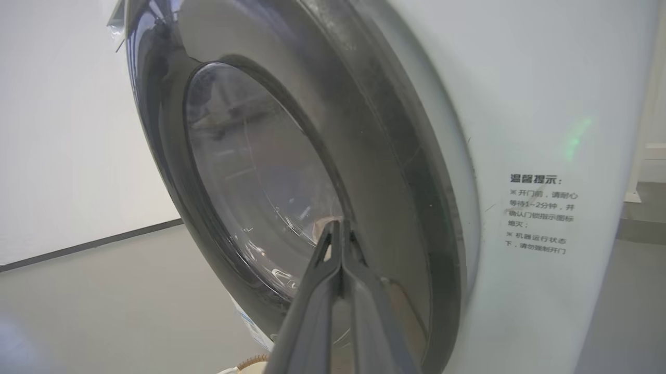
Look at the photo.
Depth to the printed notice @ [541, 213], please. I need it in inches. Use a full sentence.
The distance from the camera to the printed notice @ [541, 213] is 5.1 in.
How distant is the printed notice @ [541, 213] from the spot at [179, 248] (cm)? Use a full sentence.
A string stretched from the spot at [179, 248] to the printed notice @ [541, 213] would measure 148.6 cm.
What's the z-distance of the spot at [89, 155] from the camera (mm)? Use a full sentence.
In camera coordinates, the spot at [89, 155] has a depth of 1352 mm.
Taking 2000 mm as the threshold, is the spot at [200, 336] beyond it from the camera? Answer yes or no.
No.
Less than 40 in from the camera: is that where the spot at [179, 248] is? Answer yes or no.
No.
